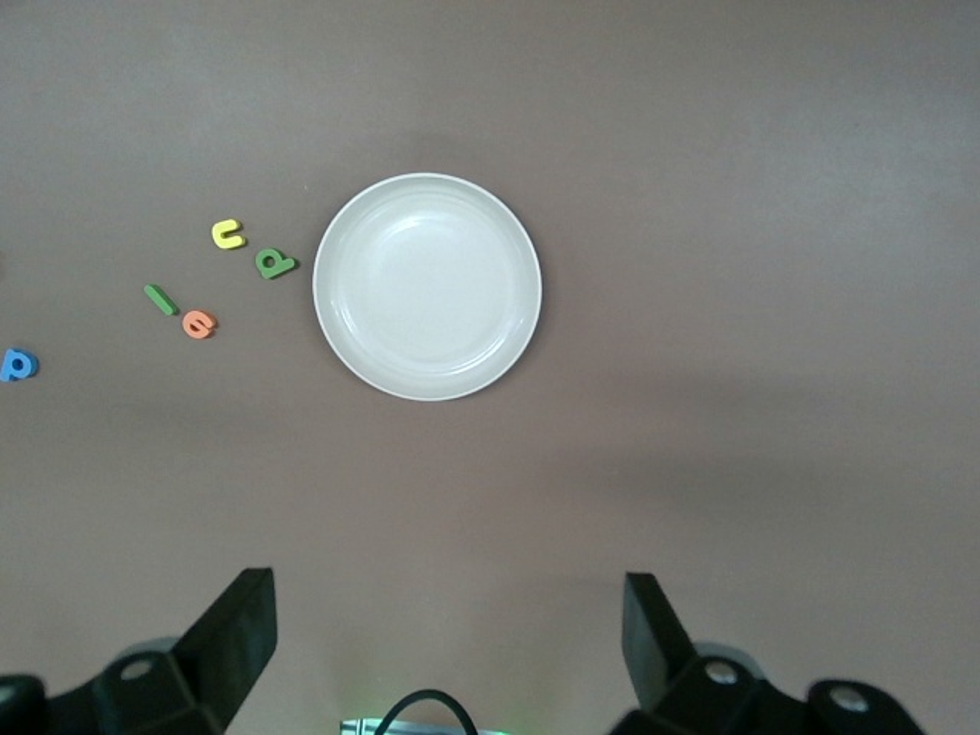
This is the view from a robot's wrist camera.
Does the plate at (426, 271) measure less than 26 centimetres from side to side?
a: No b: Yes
b

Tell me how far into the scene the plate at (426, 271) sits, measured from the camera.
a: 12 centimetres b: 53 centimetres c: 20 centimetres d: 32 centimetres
b

